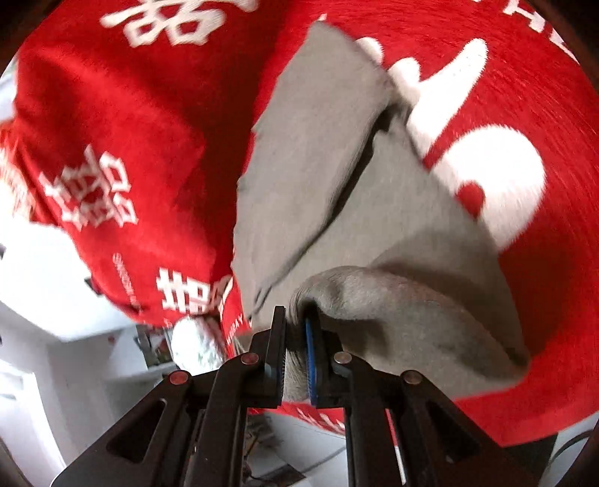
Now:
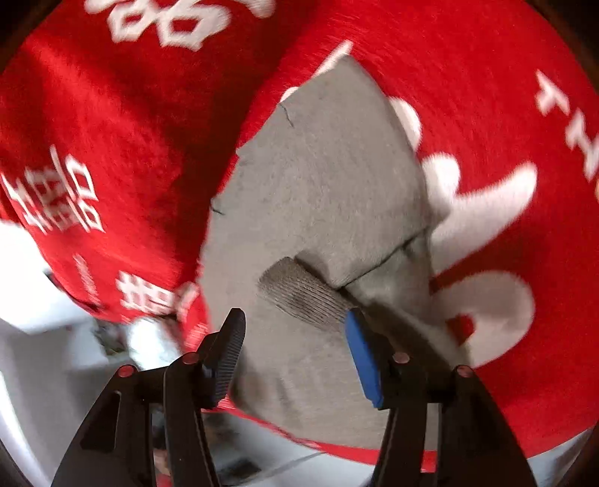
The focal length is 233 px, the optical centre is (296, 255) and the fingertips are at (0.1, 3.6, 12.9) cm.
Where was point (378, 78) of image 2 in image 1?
[346, 31]
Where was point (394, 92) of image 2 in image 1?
[359, 35]
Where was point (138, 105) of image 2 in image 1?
[158, 97]
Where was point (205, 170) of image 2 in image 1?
[227, 150]
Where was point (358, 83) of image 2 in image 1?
[331, 37]
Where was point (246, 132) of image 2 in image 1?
[258, 110]
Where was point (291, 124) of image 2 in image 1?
[288, 95]
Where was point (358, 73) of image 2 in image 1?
[330, 31]
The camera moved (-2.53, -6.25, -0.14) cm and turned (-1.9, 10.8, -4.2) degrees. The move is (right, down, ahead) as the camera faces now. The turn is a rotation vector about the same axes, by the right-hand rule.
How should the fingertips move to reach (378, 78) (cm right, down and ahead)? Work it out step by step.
Same point in image 1: (346, 31)
Lens distortion: too large to triangulate
Estimated depth ≈ 12.0 cm
Right of the camera ≈ 5.8 cm
Down from the camera ≈ -12.4 cm
From the fingertips = (right, down, depth) - fingertips = (5.8, -12.4, 12.0) - (0.1, 3.6, 12.9) = (5.7, -16.0, -0.9) cm
If I closed now, would that point be between the fingertips? no
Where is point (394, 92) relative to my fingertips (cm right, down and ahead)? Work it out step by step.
Same point in image 1: (359, 35)
Lens distortion: too large to triangulate
Estimated depth ≈ 11.4 cm
Right of the camera ≈ 6.5 cm
Down from the camera ≈ -10.7 cm
From the fingertips = (right, down, depth) - fingertips = (6.5, -10.7, 11.4) - (0.1, 3.6, 12.9) = (6.4, -14.3, -1.5) cm
If I closed now, would that point be between the fingertips? no
